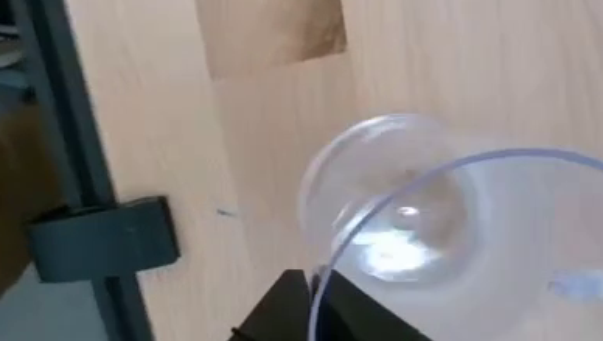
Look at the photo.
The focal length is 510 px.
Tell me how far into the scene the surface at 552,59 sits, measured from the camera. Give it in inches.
6.5 inches

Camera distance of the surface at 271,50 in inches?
6.6 inches

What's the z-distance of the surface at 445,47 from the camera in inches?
6.5 inches

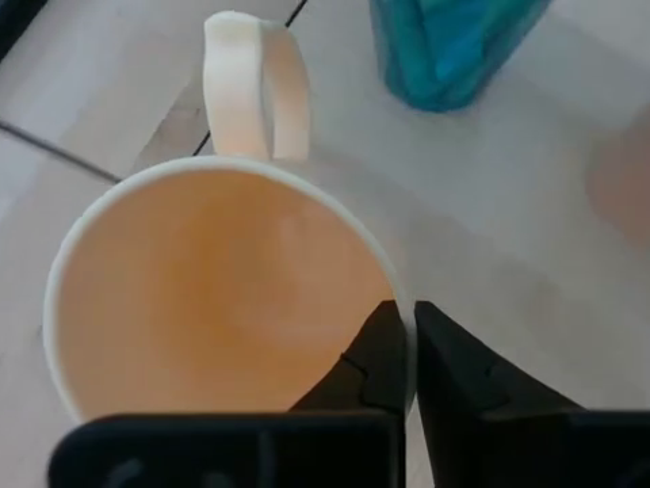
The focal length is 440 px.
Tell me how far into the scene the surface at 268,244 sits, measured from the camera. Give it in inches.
5.9 inches

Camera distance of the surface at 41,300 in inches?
11.4 inches

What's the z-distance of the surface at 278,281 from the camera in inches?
6.0 inches

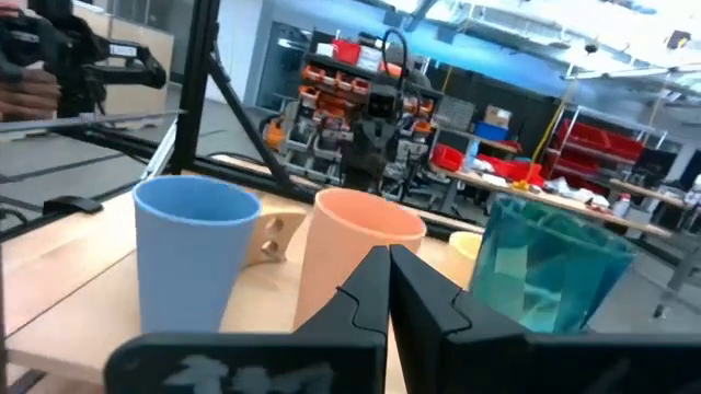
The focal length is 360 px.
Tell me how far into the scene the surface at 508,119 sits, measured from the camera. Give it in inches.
156.8 inches

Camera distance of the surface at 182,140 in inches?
27.4 inches

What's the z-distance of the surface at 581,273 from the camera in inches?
8.0 inches

